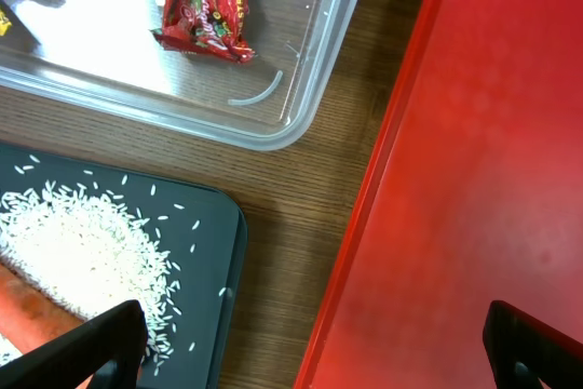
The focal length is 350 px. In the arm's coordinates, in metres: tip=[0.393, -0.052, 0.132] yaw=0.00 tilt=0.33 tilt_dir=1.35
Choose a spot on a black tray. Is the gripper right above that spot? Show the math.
Black tray: at (215, 216)
Spot straight below the gripper: (299, 217)
Gap right in the picture ≈ -0.055 m
Gap up in the picture ≈ 0.002 m
Picture right, in the arm's axes = (cos(yaw), sin(yaw)) = (cos(0.00), sin(0.00)) = (1.000, 0.000)
Picture up, in the arm's axes = (-sin(yaw), cos(yaw)) = (0.000, 1.000)
Move = gap right · picture right + gap up · picture up = -0.055 · (1.000, 0.000) + 0.002 · (0.000, 1.000) = (-0.055, 0.002) m
Target = tip + move = (0.393, -0.052) + (-0.055, 0.002) = (0.338, -0.050) m
Distance to move = √((-0.055)² + 0.002²) = 0.055 m
Lined up (within 0.02 m)? 0.055 ≥ 0.02, so no
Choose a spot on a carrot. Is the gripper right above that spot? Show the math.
Carrot: at (16, 297)
Spot straight below the gripper: (299, 217)
Gap right in the picture ≈ -0.171 m
Gap up in the picture ≈ -0.045 m
Picture right, in the arm's axes = (cos(yaw), sin(yaw)) = (cos(0.00), sin(0.00)) = (1.000, 0.000)
Picture up, in the arm's axes = (-sin(yaw), cos(yaw)) = (0.000, 1.000)
Move = gap right · picture right + gap up · picture up = -0.171 · (1.000, 0.000) + (-0.045) · (0.000, 1.000) = (-0.171, -0.045) m
Target = tip + move = (0.393, -0.052) + (-0.171, -0.045) = (0.222, -0.097) m
Distance to move = √((-0.171)² + (-0.045)²) = 0.177 m
Lined up (within 0.02 m)? 0.177 ≥ 0.02, so no
